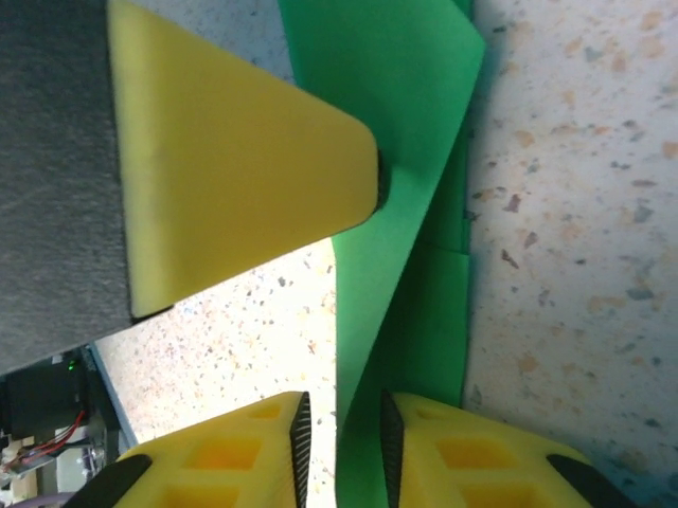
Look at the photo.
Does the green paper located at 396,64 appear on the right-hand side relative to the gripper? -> yes
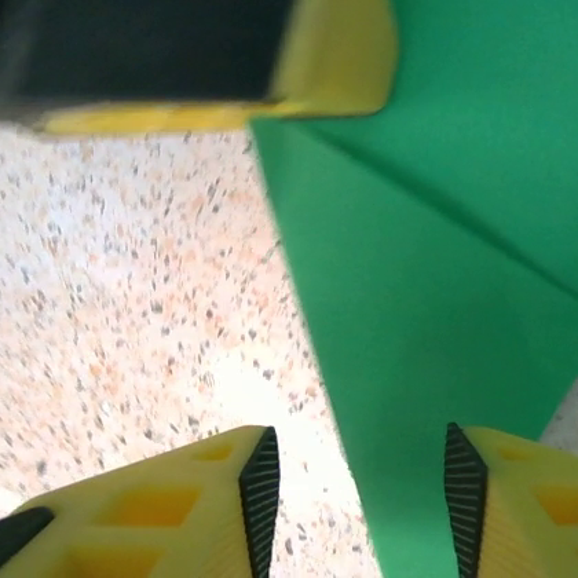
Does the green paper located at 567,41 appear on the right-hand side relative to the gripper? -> yes
